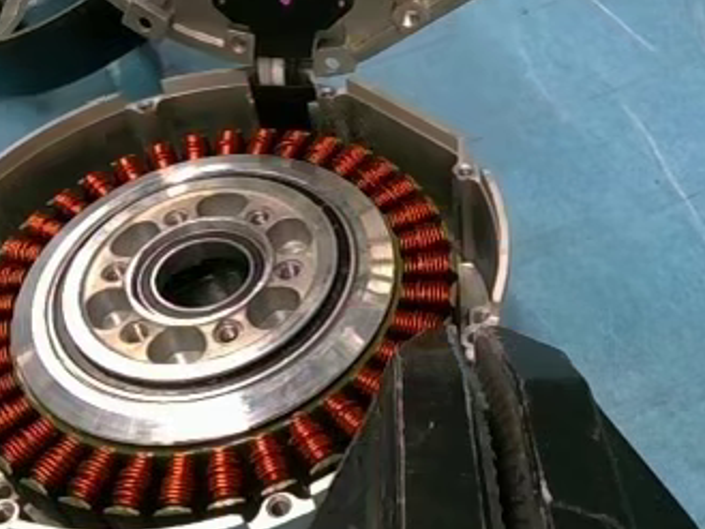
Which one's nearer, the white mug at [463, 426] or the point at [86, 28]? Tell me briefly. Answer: The camera can't see the white mug from here.
What depth does the camera see the point at [485, 193] at? Tell me briefly. Answer: 13.0 centimetres from the camera.
